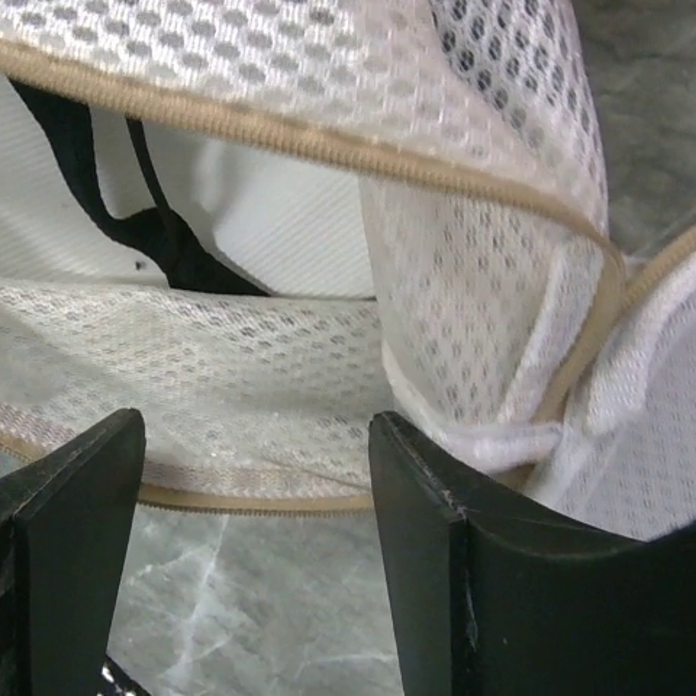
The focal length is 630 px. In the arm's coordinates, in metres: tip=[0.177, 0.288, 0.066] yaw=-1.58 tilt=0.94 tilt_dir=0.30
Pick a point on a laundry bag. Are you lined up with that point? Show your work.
Laundry bag: at (221, 213)
Where the gripper would land if lowered vertically: (278, 418)
Error right in the image ~ -0.022 m
Error up in the image ~ 0.056 m
Image right, in the arm's axes = (cos(yaw), sin(yaw)) = (cos(-1.58), sin(-1.58)) = (-0.009, -1.000)
Image up, in the arm's axes = (-sin(yaw), cos(yaw)) = (1.000, -0.009)
Move = error right * image right + error up * image up = -0.022 * (-0.009, -1.000) + 0.056 * (1.000, -0.009) = (0.056, 0.021) m
Goal = tip + move = (0.177, 0.288) + (0.056, 0.021) = (0.233, 0.309) m
Length of the move = sqrt(0.056**2 + 0.021**2) = 0.060 m
Lined up (within 0.02 m)? 0.060 >= 0.02, so no
